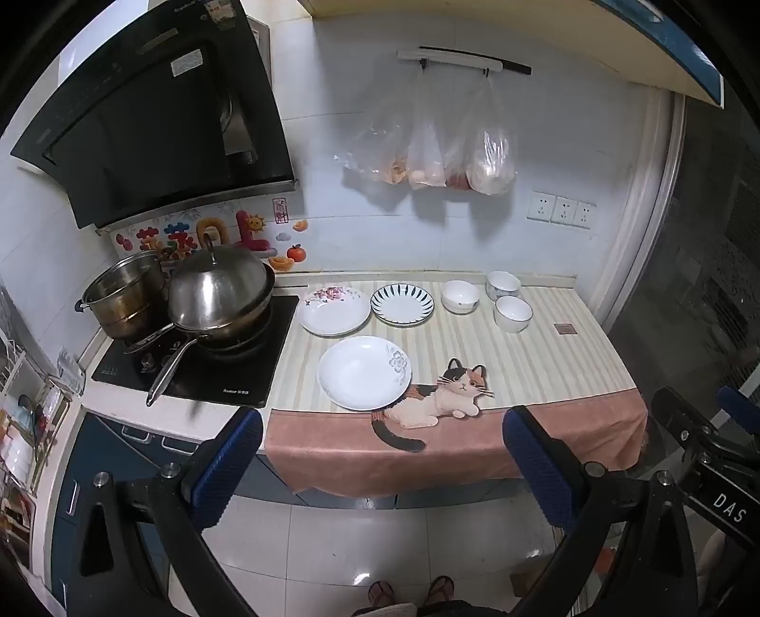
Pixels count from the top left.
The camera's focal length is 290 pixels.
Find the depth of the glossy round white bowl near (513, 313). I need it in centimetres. 76.2 cm.
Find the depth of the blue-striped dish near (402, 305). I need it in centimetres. 85.1 cm.
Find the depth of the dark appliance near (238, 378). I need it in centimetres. 64.3 cm.
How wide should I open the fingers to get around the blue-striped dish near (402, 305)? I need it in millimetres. 184 mm.
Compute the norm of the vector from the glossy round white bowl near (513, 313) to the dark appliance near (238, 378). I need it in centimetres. 74.2 cm.
